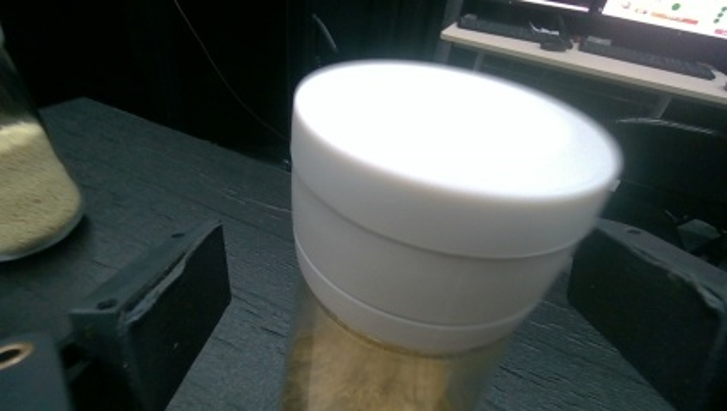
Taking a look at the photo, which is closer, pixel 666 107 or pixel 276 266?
pixel 276 266

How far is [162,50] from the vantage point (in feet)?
3.830

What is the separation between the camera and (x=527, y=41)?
1569 mm

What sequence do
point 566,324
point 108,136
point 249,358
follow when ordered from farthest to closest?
1. point 108,136
2. point 566,324
3. point 249,358

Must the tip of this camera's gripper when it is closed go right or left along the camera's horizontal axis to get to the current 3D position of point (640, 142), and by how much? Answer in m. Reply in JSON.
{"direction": "right", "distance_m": 0.616}

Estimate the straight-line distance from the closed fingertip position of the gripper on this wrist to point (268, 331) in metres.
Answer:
0.102

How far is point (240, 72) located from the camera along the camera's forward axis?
1.458 meters

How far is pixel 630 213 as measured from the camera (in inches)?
43.63

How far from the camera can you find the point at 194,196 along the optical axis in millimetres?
250

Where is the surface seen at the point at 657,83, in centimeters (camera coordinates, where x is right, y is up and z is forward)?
(108.3, 45.3, 135.3)

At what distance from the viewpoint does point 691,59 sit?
157.0cm

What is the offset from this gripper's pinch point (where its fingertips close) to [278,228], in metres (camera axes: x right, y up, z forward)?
(-0.062, -0.006, 0.127)

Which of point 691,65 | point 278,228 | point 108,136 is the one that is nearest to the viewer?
point 278,228

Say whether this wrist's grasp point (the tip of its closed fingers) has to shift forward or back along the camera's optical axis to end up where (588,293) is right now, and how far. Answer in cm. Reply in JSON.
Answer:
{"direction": "back", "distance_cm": 2.7}

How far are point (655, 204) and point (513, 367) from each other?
51.84 inches

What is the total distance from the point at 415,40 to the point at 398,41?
10.4cm

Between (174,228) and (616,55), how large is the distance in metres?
1.882

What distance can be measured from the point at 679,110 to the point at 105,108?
2.144 m

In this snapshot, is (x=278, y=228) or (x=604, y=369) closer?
(x=604, y=369)

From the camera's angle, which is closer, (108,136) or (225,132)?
(108,136)

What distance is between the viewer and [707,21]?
4.836ft

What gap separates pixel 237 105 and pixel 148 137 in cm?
131.3

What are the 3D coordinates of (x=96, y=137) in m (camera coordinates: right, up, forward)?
(-0.208, 0.054, 0.289)

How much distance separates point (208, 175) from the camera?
10.69 inches

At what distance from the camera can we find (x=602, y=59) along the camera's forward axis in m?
1.501

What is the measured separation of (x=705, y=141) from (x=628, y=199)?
1.444ft

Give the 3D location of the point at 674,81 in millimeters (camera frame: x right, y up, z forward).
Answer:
(1166, 467, 1377)
